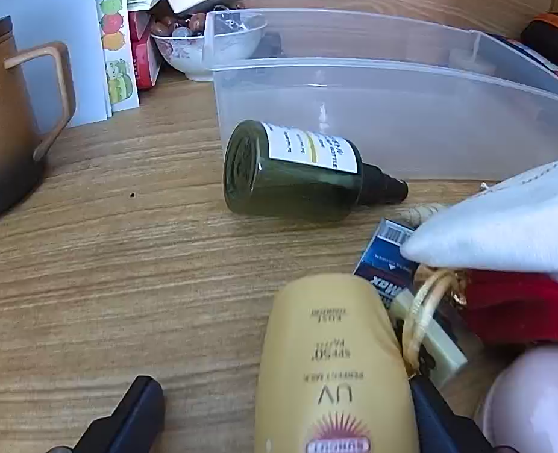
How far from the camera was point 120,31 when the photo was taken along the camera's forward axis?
0.799 feet

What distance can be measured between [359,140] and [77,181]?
17.1cm

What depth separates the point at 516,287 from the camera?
0.091 m

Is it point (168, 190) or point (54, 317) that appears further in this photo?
point (168, 190)

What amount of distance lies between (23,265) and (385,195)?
191 millimetres

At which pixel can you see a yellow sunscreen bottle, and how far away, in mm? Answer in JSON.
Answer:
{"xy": [337, 437], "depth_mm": 78}

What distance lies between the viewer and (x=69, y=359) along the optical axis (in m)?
0.122

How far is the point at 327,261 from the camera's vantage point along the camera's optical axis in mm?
164

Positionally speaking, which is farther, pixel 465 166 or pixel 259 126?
pixel 465 166

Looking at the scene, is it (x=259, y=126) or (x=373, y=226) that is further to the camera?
(x=373, y=226)

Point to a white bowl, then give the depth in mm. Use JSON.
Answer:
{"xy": [193, 47], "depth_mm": 280}

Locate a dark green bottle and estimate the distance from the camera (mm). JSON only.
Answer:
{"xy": [296, 175], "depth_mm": 146}

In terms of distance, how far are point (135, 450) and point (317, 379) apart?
53mm

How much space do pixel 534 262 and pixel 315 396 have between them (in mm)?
70

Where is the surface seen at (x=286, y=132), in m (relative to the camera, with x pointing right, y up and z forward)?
(0.003, 0.039, 0.149)

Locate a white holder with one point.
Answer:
[55, 3]

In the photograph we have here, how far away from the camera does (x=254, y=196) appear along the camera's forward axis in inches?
5.71

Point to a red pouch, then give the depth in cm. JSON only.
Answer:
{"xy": [543, 311], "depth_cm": 8.6}

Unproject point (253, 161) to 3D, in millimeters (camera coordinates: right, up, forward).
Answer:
(-10, 25, 142)

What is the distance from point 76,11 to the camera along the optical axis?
215 millimetres

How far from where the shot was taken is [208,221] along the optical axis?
0.594 ft

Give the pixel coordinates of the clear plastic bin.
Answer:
[399,111]

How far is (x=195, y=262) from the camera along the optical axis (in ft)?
0.528
